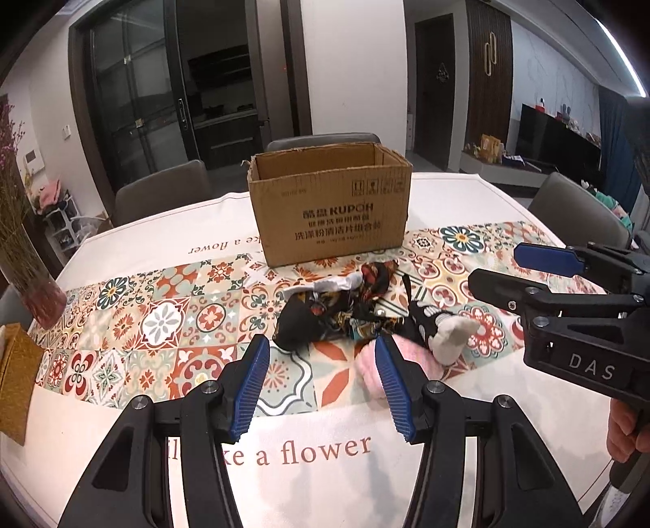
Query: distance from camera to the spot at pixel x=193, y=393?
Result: The depth is 7.2 cm.
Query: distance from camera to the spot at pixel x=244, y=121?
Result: The depth is 265.8 cm.
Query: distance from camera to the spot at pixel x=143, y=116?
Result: The depth is 102.5 cm.
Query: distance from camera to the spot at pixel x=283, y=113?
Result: The depth is 130.3 cm.
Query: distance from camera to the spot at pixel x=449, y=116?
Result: The depth is 217.5 cm.
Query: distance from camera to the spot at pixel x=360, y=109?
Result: The depth is 119.1 cm.
